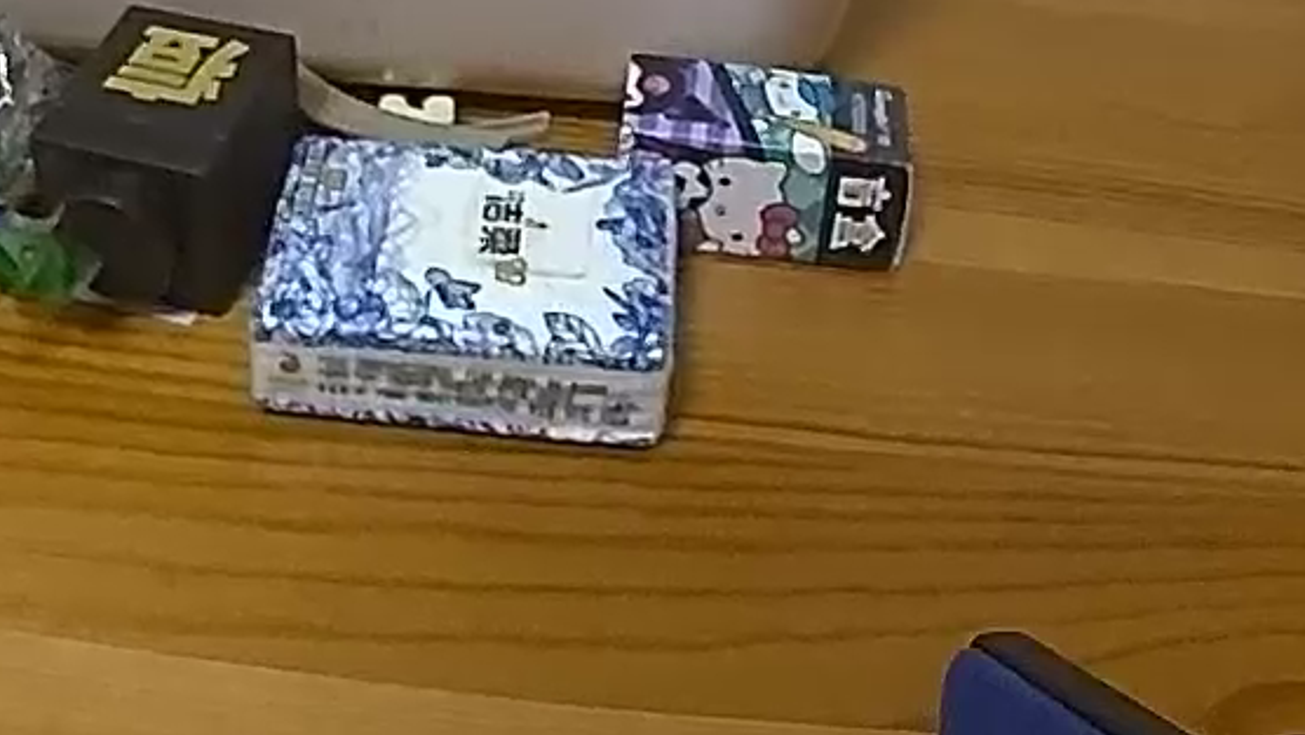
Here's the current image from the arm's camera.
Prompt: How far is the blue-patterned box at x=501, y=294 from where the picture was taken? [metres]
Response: 0.264 m

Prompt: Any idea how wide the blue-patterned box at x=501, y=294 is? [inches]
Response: 2.5 in

